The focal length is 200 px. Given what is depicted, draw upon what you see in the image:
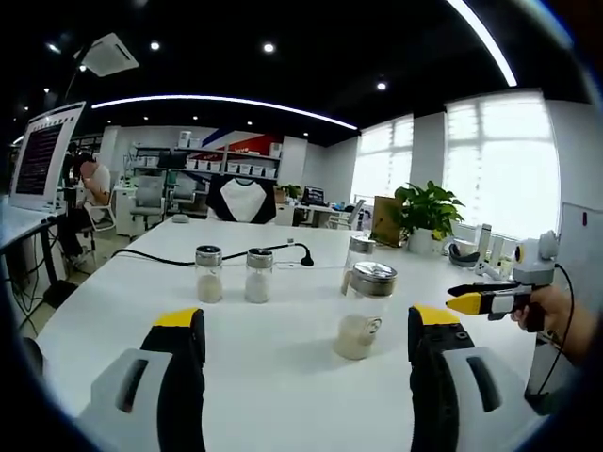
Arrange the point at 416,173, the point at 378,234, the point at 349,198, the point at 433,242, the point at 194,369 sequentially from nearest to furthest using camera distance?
the point at 194,369 < the point at 433,242 < the point at 378,234 < the point at 416,173 < the point at 349,198

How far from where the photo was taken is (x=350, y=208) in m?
3.408

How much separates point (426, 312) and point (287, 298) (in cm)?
28.8

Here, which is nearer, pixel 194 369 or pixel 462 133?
pixel 194 369

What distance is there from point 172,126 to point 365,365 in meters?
5.898

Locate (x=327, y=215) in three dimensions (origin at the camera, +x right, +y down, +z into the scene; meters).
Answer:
(0.347, -0.163, 3.581)

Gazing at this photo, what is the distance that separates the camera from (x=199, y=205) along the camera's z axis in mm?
3925

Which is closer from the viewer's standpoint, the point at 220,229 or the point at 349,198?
the point at 220,229

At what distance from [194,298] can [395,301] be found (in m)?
0.390

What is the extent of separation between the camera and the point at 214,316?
0.247 m

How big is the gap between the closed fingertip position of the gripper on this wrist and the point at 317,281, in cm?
32.8

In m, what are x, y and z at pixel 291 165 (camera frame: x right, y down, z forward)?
(-0.428, -1.519, 4.957)

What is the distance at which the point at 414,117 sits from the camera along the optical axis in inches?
99.99

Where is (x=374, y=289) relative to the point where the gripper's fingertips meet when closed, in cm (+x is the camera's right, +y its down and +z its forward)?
(7.2, 1.8, 6.6)

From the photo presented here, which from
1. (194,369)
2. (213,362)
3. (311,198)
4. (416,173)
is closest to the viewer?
(194,369)

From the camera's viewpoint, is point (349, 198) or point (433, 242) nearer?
point (433, 242)

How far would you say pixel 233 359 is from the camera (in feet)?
0.580

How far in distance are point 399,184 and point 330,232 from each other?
2374 mm

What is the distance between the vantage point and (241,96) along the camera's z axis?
322.1cm

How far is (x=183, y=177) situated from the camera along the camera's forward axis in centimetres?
408.7

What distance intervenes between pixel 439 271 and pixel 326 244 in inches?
18.71

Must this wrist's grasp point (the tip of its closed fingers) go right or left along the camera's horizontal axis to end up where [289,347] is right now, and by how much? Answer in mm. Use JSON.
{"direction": "left", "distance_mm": 21}

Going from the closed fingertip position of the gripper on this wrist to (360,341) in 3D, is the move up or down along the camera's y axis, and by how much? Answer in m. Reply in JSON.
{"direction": "down", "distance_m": 0.088}

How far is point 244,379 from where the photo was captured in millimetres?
151

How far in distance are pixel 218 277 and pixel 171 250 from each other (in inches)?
11.35

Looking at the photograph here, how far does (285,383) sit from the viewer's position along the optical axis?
0.157 meters

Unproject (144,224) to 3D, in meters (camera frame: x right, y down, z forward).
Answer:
(-2.494, 0.006, 2.266)
